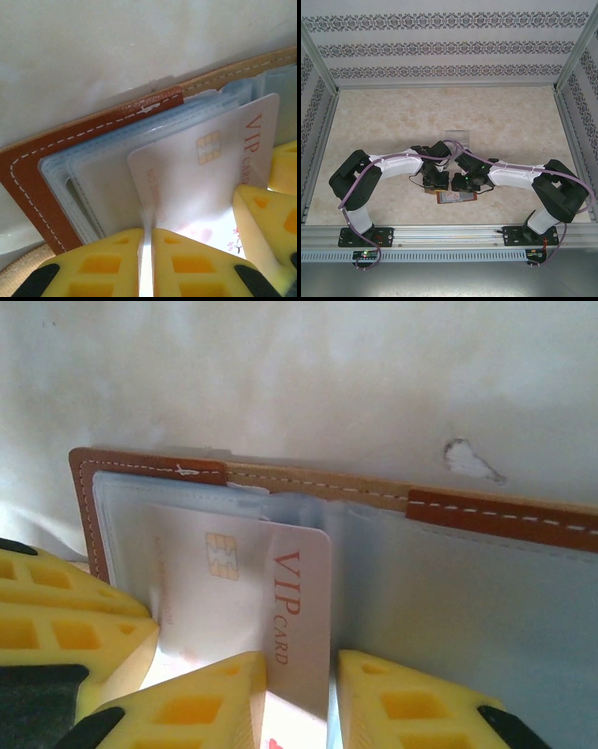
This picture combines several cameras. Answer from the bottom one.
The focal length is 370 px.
Let me know the depth of the card located at (234, 600). [millimetres] A rough figure will do. Just the number. 92
The card located at (234, 600) relative to the end effector axis, up/down, as seen from the wrist camera? [millimetres] A rough figure will do. up by 16
For the next grasp on the card located at (234, 600), shift left or shift right? left
